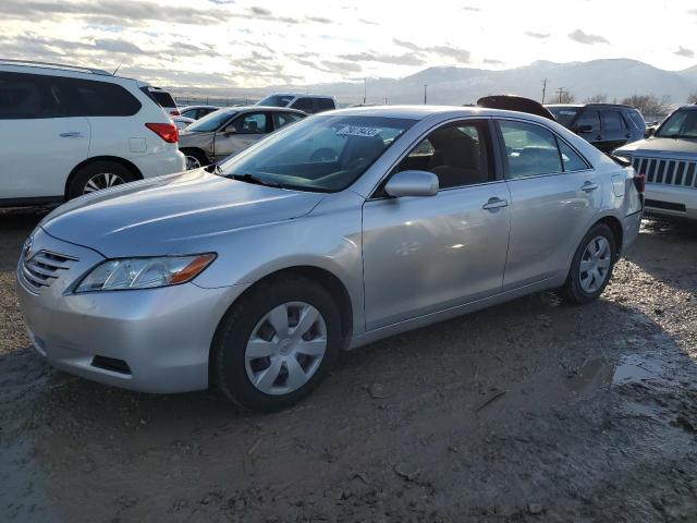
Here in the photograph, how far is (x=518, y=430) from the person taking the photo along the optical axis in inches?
126

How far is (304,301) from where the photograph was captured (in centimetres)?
318

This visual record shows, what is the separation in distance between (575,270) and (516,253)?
0.93 metres

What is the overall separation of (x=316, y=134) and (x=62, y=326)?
2.09 meters

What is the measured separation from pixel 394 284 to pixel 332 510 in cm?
141

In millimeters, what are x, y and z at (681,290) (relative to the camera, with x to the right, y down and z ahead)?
(3109, 270, 5703)

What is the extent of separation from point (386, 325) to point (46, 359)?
1840 mm

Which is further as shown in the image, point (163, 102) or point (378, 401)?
point (163, 102)

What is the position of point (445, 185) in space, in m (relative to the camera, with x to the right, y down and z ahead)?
(0.63, -0.49, 3.92)

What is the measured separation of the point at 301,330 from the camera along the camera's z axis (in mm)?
3215

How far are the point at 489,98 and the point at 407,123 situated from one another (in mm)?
6676

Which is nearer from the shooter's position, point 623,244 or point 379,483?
point 379,483

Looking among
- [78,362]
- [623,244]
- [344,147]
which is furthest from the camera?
[623,244]

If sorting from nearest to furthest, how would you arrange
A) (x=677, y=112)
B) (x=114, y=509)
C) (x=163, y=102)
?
(x=114, y=509)
(x=677, y=112)
(x=163, y=102)

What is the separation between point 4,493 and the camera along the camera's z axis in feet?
8.36

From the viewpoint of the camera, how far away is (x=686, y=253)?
7.14m

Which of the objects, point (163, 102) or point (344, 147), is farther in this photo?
point (163, 102)

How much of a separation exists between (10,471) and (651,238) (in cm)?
773

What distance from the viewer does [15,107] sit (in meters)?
6.60

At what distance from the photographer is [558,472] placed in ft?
9.34

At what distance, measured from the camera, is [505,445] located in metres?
3.05

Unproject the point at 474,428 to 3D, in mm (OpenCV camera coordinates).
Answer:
(659, 875, 3195)

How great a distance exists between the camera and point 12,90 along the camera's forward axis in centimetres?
662
